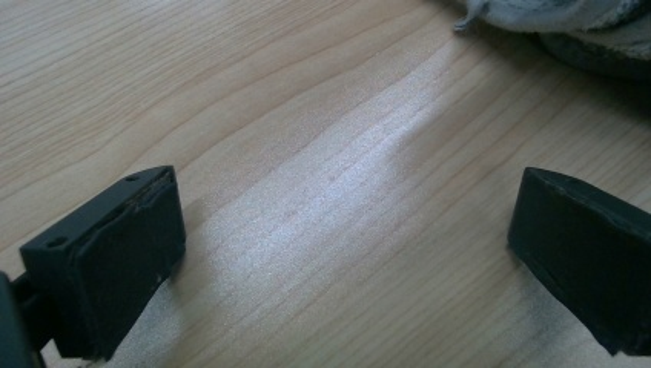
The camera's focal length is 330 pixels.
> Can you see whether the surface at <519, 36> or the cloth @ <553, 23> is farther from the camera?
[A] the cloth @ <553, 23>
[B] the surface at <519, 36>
[B] the surface at <519, 36>
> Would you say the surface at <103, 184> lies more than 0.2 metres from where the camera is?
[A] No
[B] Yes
[A] No
